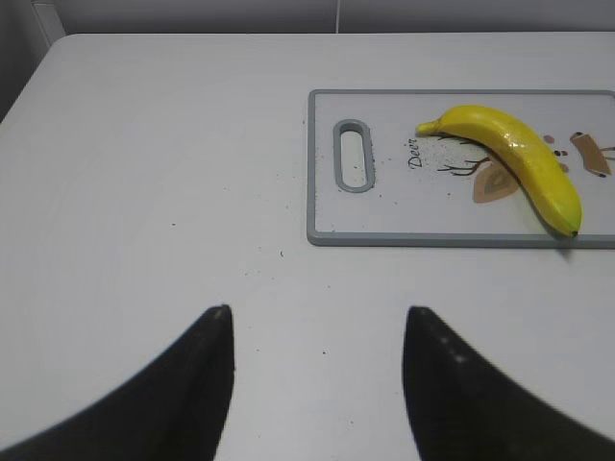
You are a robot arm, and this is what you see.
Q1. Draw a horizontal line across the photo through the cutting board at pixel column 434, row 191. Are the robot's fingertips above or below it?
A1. In the photo, the robot's fingertips are below the cutting board at pixel column 434, row 191.

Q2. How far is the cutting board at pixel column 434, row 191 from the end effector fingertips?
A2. The gap between the jaw tips and the cutting board at pixel column 434, row 191 is about 0.362 m.

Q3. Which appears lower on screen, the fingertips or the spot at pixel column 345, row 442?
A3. The spot at pixel column 345, row 442 is lower in the photo.

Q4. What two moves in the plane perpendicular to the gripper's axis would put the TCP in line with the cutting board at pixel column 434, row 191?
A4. The alignment correction needed for the cutting board at pixel column 434, row 191 in the gripper frame is 0.116 m to the right and 0.065 m down.

